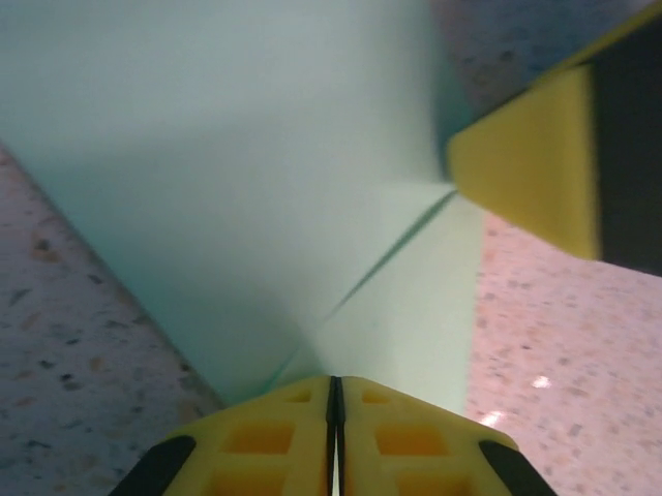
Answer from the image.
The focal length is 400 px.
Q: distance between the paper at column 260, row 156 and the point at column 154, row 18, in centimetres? 3.2 centimetres.
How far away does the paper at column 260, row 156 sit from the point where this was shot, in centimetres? 8.7 centimetres.
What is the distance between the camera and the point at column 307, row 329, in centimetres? 9.6 centimetres.
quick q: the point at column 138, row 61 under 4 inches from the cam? Yep.
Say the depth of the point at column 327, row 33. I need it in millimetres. 92 millimetres.
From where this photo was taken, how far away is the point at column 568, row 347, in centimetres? 14.0 centimetres.
